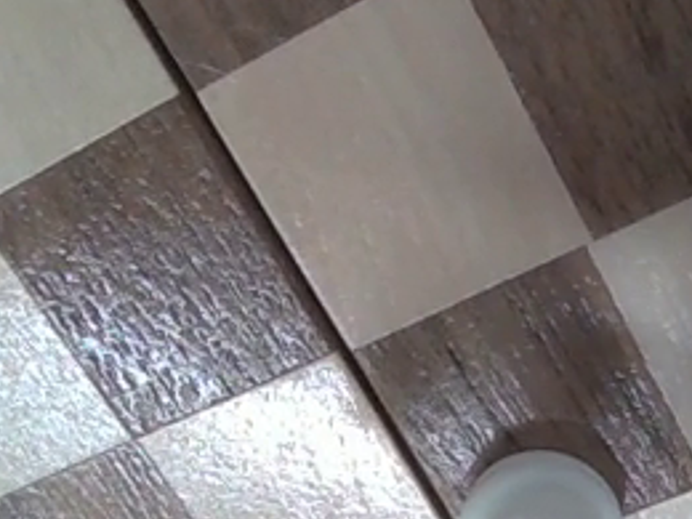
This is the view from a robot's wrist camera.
Q1. i need the depth for the spot at (283, 102)
Answer in mm. Answer in a sentence.
A1. Along the camera's viewing axis, the spot at (283, 102) is 103 mm out.

Q2. What is the direct line distance between the spot at (283, 102) and the spot at (320, 240)? Answer in mm. Answer in a sentence.
A2. The distance separating the spot at (283, 102) and the spot at (320, 240) is roughly 14 mm.

Q3. distance from camera to the spot at (536, 421)? Answer in mm. Answer in a sentence.
A3. The spot at (536, 421) has a depth from the camera of 110 mm.

